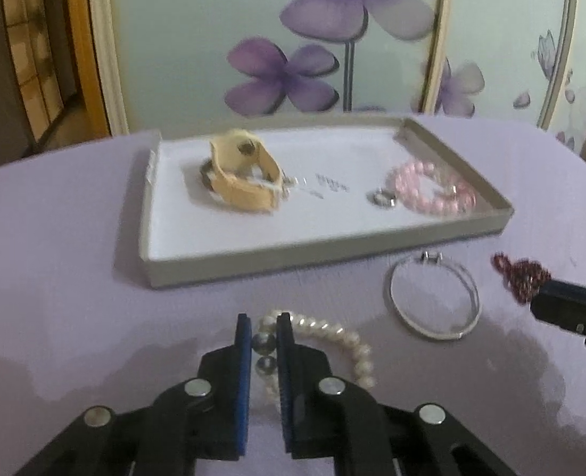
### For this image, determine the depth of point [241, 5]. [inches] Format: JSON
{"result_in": 22}

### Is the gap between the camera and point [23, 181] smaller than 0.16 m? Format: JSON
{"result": false}

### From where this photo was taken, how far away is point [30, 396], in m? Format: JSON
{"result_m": 0.12}

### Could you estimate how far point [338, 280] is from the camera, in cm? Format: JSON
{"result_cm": 21}

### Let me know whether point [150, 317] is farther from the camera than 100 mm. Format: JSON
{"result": true}

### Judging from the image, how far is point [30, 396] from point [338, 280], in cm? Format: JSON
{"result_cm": 20}

